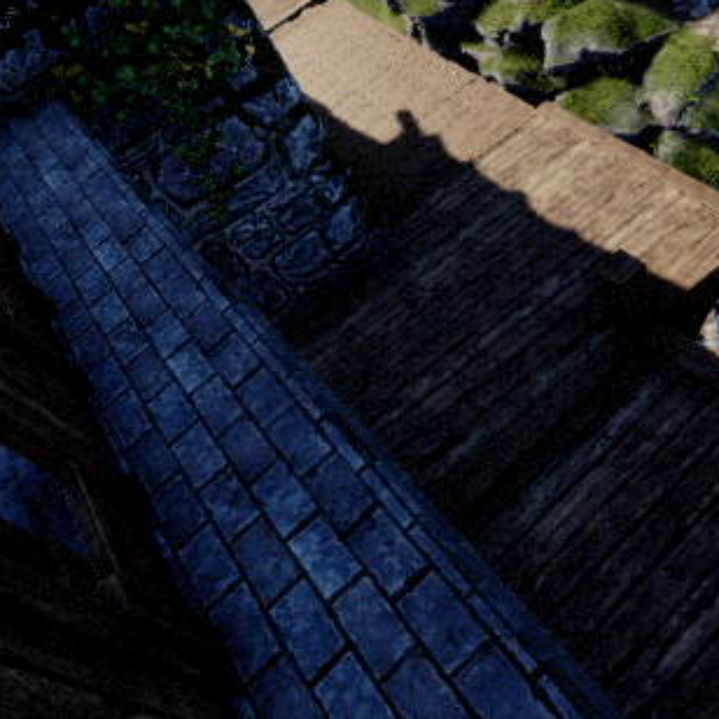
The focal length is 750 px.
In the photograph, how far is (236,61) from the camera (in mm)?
7999

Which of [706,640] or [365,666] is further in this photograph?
[706,640]

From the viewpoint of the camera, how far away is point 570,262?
28.1 feet

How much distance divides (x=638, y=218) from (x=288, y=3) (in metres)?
11.1

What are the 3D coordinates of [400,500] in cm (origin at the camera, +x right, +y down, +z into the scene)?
(17, 56, 306)

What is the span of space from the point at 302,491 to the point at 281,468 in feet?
0.61

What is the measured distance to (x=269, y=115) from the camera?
8498 millimetres

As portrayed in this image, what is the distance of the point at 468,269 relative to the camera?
365 inches

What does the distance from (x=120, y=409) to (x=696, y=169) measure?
45.8 ft

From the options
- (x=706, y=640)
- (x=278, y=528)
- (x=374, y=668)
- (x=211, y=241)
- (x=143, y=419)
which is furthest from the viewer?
(x=211, y=241)

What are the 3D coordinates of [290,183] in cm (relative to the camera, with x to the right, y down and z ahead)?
(-81, -214, 910)

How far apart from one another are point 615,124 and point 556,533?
1204cm

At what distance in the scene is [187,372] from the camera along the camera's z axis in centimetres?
412

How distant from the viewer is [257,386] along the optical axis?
12.5ft

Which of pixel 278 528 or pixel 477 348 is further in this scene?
pixel 477 348

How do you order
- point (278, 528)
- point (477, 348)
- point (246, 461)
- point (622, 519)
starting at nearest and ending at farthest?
point (278, 528) → point (246, 461) → point (622, 519) → point (477, 348)

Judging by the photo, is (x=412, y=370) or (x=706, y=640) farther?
(x=412, y=370)

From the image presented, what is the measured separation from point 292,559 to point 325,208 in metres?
6.93

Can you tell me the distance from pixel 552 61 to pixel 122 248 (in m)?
14.7

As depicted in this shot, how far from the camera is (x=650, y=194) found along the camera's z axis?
861 cm

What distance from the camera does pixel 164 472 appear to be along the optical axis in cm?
376

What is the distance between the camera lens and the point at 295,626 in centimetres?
296

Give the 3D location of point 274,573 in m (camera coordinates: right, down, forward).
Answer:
(-0.33, 0.85, 3.14)
